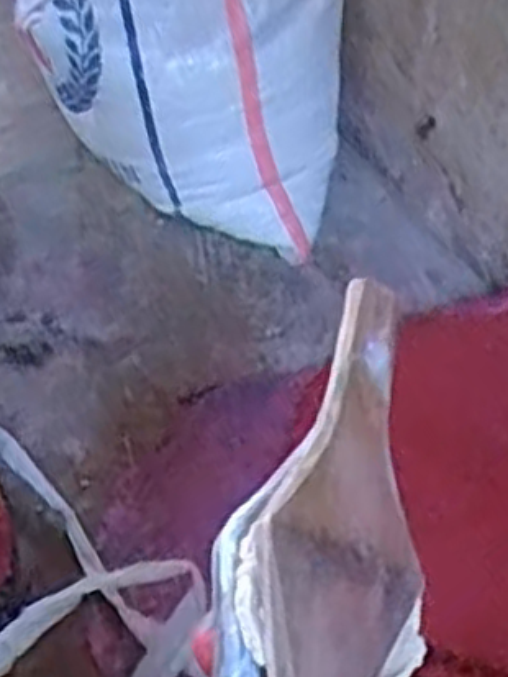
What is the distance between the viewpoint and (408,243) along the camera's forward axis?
0.994 metres

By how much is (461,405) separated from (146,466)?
0.252 m

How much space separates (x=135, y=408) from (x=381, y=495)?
452mm

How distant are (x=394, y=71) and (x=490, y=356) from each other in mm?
268

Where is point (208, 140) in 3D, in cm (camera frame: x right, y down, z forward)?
(-3.8, -16.7, 92.1)

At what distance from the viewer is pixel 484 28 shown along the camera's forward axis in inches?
33.78

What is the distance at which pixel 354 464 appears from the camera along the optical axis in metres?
0.409

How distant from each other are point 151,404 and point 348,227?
0.263 meters

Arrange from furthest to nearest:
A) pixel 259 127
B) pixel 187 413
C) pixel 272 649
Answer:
pixel 259 127 > pixel 187 413 > pixel 272 649

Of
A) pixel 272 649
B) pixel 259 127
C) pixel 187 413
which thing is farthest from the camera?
pixel 259 127

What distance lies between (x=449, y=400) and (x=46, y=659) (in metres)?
0.368

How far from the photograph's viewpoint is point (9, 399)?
0.825 meters

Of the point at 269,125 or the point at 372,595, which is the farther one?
the point at 269,125

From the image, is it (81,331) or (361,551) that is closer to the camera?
(361,551)

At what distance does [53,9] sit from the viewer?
85.7 centimetres

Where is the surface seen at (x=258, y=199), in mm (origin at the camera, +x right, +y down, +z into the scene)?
(4, -122, 957)

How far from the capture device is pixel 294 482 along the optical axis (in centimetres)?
40.1

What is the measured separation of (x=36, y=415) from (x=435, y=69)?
435 millimetres

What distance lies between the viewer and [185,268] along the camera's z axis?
943 mm

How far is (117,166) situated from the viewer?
3.150 feet

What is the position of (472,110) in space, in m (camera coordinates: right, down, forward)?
(0.182, -0.189, 0.901)

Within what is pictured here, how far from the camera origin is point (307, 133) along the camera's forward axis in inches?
38.12
